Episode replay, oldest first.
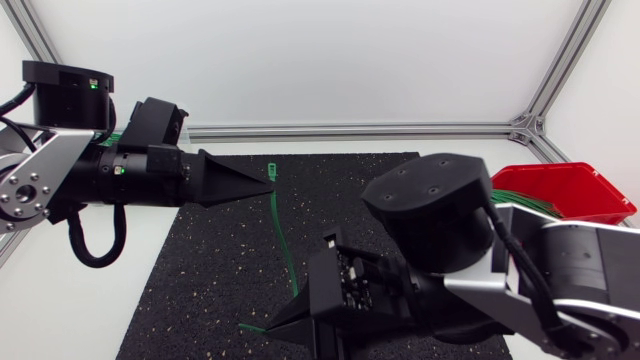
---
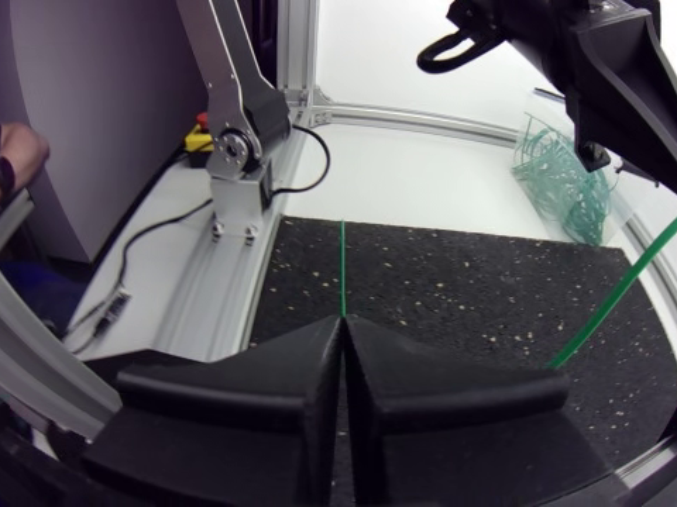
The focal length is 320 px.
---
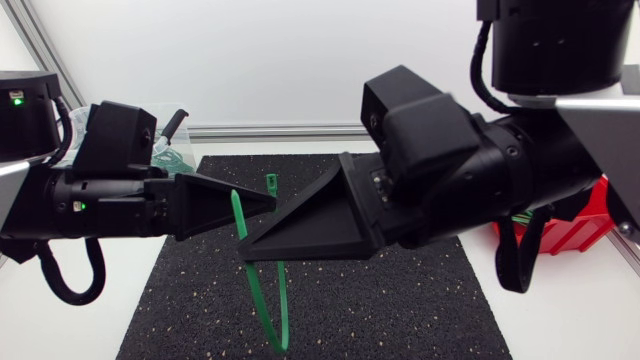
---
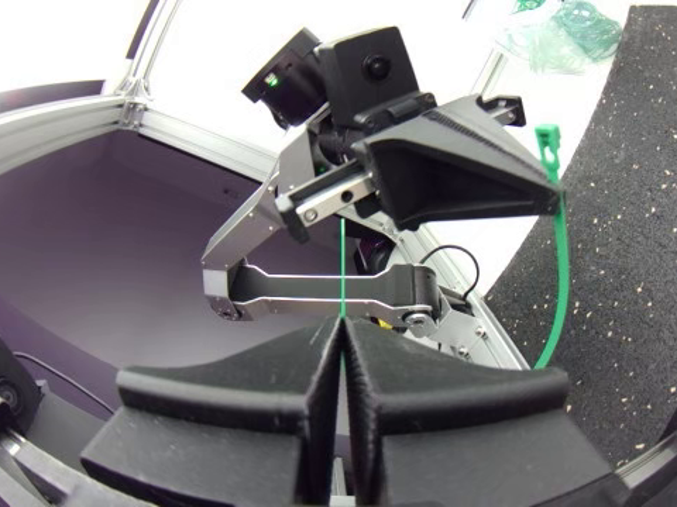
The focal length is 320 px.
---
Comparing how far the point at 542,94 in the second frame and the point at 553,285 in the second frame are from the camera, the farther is the point at 542,94 in the second frame.
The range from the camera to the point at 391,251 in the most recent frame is 83.5 cm.
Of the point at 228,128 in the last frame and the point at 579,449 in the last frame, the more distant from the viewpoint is the point at 228,128 in the last frame.
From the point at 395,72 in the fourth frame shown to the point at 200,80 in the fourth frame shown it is 64.6 cm.
